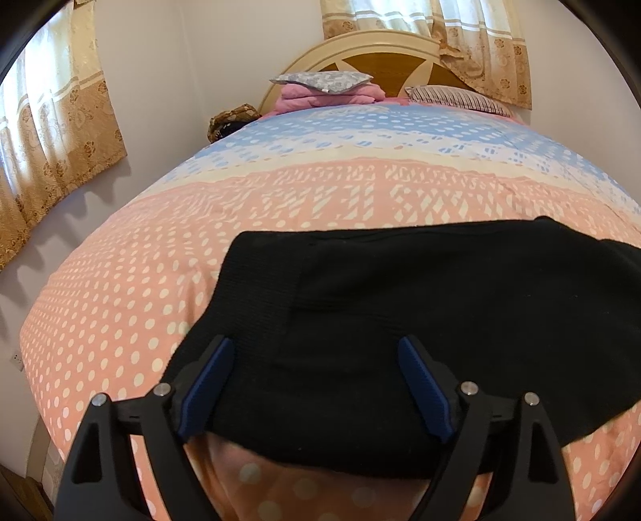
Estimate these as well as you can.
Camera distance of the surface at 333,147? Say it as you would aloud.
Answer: fifteen inches
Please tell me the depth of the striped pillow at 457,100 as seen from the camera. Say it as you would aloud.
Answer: thirty-seven inches
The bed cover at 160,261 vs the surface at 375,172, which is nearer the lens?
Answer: the bed cover at 160,261
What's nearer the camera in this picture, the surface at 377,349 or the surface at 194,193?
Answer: the surface at 377,349
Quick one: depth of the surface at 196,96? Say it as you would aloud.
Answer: fifty-six inches
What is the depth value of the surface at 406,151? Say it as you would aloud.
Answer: thirteen inches
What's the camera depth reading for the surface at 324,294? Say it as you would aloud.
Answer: five inches
